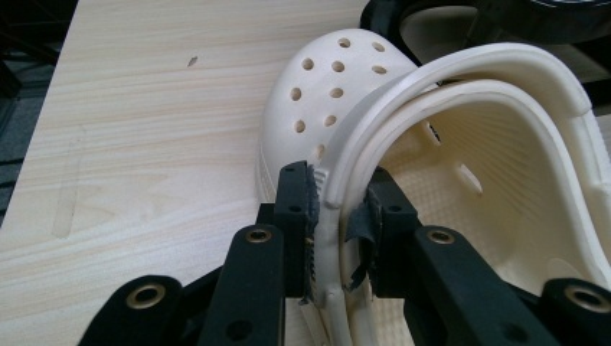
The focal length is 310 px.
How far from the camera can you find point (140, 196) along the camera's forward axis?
193 millimetres

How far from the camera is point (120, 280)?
162 millimetres

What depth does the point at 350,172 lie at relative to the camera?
3.45 inches

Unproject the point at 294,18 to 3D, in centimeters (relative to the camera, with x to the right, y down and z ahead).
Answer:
(-1.2, -16.5, 33.2)

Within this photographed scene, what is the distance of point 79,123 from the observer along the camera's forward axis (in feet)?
0.744

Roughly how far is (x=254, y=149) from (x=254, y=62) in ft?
0.337

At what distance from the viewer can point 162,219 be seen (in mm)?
184

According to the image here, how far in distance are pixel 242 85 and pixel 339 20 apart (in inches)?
5.74

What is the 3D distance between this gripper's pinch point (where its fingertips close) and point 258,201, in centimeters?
9.0

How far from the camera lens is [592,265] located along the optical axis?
108 millimetres

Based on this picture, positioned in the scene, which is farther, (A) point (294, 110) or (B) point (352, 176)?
(A) point (294, 110)

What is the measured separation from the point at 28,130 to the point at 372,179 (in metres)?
1.524

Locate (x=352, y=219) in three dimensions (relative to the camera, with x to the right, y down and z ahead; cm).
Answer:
(1.3, 1.3, 8.6)

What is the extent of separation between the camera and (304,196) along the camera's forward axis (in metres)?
0.086

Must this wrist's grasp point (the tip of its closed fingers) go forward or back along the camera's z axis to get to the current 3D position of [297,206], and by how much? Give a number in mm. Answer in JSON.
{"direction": "back", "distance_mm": 32}

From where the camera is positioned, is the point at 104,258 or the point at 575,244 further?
the point at 104,258

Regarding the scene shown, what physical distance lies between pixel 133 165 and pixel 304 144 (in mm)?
133

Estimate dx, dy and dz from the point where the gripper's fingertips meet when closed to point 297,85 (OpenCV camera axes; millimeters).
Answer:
(-14, -53, 50)

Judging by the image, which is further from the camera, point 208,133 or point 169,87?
point 169,87

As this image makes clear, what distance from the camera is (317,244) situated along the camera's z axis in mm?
85

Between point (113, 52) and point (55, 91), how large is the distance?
61mm

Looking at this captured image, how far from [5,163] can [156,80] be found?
48.41 inches

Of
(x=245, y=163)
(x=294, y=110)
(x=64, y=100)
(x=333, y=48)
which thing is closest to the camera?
(x=294, y=110)

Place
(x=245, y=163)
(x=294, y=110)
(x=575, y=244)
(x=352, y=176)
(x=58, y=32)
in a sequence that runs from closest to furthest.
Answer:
1. (x=352, y=176)
2. (x=575, y=244)
3. (x=294, y=110)
4. (x=245, y=163)
5. (x=58, y=32)

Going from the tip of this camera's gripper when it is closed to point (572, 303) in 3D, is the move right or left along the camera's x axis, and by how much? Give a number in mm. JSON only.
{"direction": "right", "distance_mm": 38}

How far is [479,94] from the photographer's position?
9.5cm

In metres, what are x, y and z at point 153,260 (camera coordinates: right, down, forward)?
(-0.083, 0.047, 0.170)
